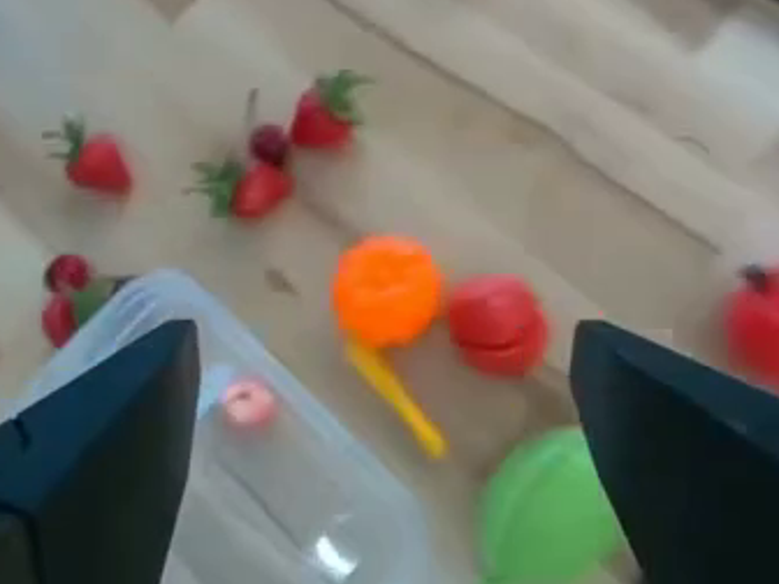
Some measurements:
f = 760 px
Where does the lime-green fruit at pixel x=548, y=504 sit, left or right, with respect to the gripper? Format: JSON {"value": "right"}
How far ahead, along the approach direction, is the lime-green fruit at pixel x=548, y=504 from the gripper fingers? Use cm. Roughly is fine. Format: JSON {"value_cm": 14}
